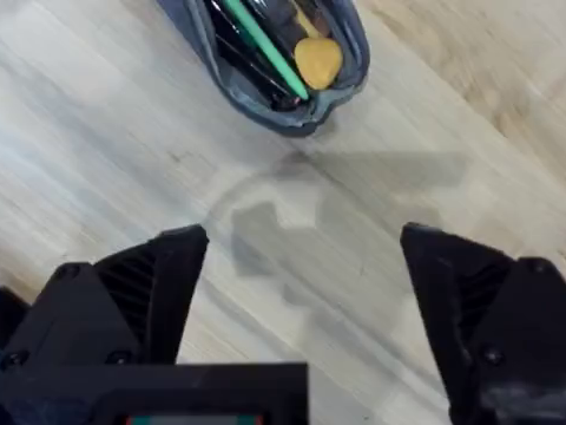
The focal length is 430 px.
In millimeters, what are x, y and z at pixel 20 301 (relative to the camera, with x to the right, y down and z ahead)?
(-246, 84, 417)

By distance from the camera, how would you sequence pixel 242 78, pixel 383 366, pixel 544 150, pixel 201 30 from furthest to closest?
pixel 383 366 > pixel 544 150 > pixel 242 78 > pixel 201 30

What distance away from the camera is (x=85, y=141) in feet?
1.298

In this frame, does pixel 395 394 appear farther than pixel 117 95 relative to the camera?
Yes

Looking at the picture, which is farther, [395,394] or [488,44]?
[395,394]

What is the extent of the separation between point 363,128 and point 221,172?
5.37 inches

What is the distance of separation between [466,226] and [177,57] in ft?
1.003

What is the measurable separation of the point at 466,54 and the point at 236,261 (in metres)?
0.281

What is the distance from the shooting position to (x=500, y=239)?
402 millimetres

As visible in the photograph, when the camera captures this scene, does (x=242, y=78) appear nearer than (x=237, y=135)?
Yes

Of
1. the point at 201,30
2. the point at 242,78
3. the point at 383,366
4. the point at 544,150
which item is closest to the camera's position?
the point at 201,30

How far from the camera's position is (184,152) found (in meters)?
0.396

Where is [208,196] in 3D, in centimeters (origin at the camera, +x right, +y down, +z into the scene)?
(-6.9, -1.5, 40.2)

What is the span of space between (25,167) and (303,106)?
258mm

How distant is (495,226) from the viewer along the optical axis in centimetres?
40.0

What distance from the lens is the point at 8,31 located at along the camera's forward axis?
0.382 meters

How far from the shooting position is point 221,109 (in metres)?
0.389

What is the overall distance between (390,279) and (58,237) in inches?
12.37

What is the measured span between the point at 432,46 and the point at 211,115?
206 mm

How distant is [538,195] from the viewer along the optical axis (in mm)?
394

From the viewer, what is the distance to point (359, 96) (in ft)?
1.261

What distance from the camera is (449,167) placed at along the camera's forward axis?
0.392m

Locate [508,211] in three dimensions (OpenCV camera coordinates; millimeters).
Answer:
(213, -1, 398)
